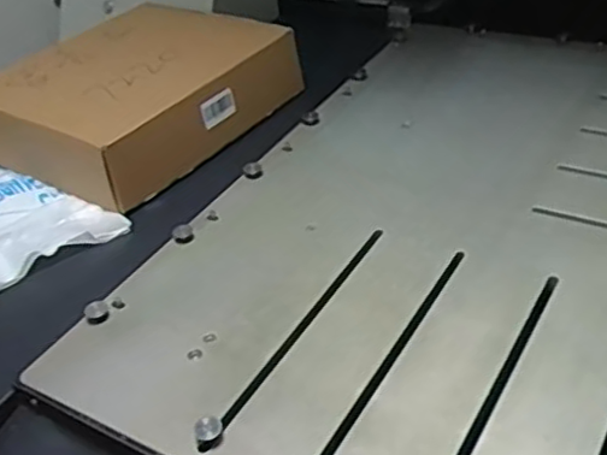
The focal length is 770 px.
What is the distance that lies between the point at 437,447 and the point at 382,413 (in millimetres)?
48

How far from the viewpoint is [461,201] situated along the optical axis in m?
0.740

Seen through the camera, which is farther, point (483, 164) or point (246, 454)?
point (483, 164)

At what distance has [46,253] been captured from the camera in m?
0.739

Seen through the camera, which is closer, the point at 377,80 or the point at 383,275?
the point at 383,275

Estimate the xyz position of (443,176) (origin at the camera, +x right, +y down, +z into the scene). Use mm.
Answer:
(140, -51, 778)

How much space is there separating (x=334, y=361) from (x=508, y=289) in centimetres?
16.1

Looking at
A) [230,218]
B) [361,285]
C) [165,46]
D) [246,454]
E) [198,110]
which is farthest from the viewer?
[165,46]

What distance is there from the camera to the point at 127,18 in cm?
104.4

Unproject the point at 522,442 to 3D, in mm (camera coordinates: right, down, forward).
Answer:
(143, 141, 512)

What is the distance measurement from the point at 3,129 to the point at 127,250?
23.8cm

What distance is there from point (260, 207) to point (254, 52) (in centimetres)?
24.0

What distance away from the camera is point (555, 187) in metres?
0.740

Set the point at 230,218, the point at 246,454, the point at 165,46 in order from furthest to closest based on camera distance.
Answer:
the point at 165,46, the point at 230,218, the point at 246,454

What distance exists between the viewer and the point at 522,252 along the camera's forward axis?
671 mm

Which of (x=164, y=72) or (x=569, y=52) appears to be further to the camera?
(x=569, y=52)

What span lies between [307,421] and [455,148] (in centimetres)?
39.1

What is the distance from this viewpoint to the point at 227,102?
2.878 feet

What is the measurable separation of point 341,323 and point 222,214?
203 millimetres

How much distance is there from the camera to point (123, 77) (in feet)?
2.828

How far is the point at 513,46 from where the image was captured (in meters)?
1.023

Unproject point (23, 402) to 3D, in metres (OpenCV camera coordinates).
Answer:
(-0.223, 0.140, 0.602)

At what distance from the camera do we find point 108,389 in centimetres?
57.9
